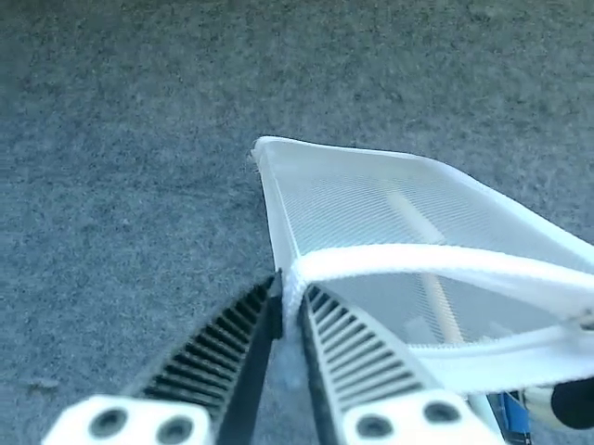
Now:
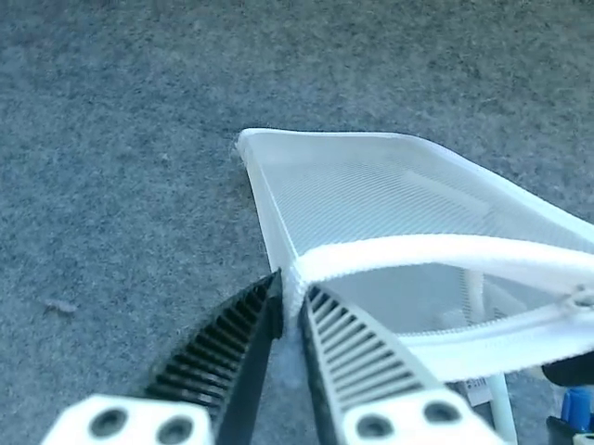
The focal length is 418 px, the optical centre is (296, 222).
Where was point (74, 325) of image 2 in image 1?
[58, 400]
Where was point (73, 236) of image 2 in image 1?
[47, 313]
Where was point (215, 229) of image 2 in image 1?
[183, 281]
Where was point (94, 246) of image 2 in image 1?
[68, 318]
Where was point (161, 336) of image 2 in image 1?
hidden
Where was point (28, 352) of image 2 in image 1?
[16, 436]
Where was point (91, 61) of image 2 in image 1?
[46, 145]
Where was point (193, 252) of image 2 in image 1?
[165, 308]
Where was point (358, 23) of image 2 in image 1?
[286, 73]
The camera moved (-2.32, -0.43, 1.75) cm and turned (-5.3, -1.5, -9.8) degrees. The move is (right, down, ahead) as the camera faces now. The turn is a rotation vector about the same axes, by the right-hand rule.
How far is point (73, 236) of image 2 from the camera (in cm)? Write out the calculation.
Match in image 1: (47, 313)
Lens distortion: small
Corrected for the turn = (47, 313) rotated by (5.3, 1.5, 9.8) degrees = (56, 231)
Shift in x = 56 - 73 = -17 px
Pixels from centre = 56 - 296 = -240 px
Depth = (focal length * move right - pixels from centre * move ahead) / shift = (418 * (-2.32) - (-240) * 1.75) / (-17) = (-969.76 - (-420)) / (-17) = -549.76 / (-17) = 32.3 cm
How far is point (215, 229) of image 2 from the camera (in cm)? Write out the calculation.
Match in image 1: (183, 281)
Lens distortion: small
Corrected for the turn = (183, 281) rotated by (5.3, 1.5, 9.8) degrees = (190, 223)
Shift in x = 190 - 215 = -25 px
Pixels from centre = 190 - 296 = -106 px
Depth = (focal length * move right - pixels from centre * move ahead) / shift = (418 * (-2.32) - (-106) * 1.75) / (-25) = (-969.76 - (-185.5)) / (-25) = -784.26 / (-25) = 31.4 cm
